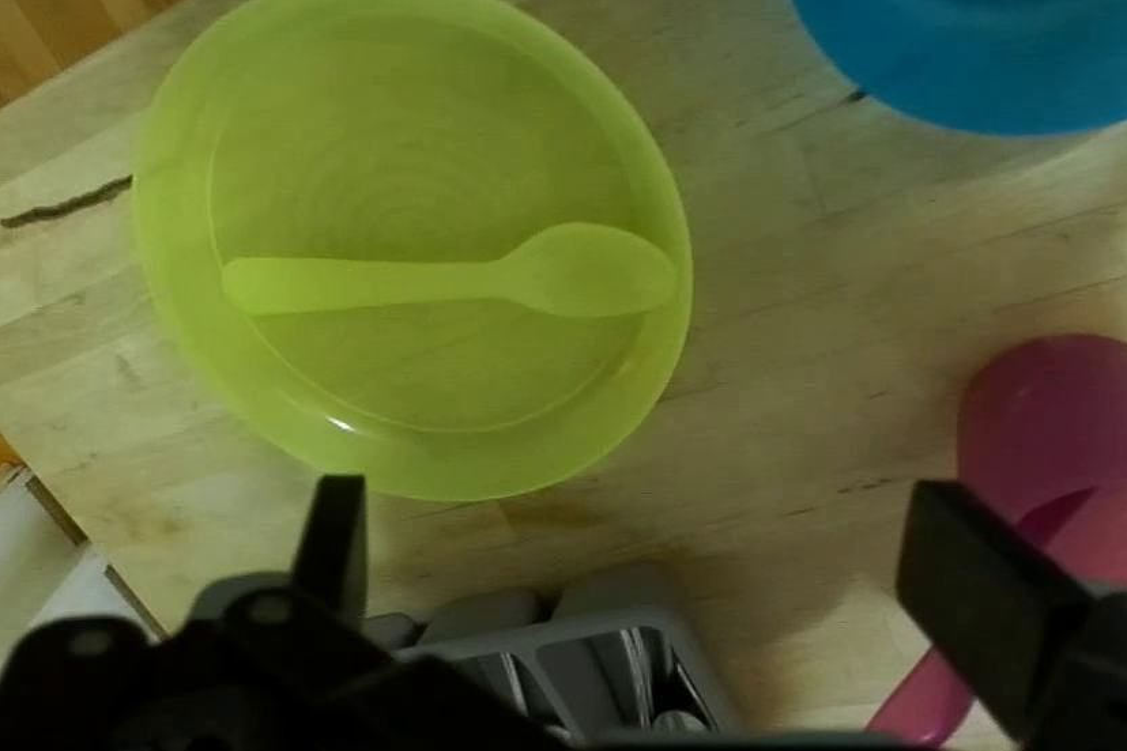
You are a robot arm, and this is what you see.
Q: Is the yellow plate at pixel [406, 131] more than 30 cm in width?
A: no
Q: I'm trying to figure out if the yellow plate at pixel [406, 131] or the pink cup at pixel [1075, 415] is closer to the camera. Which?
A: the pink cup
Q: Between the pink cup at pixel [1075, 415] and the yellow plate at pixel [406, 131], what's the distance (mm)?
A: 203 mm
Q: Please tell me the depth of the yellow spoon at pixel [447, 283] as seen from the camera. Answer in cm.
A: 32.9 cm
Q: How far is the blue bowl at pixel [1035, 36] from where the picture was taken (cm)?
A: 24.9 cm
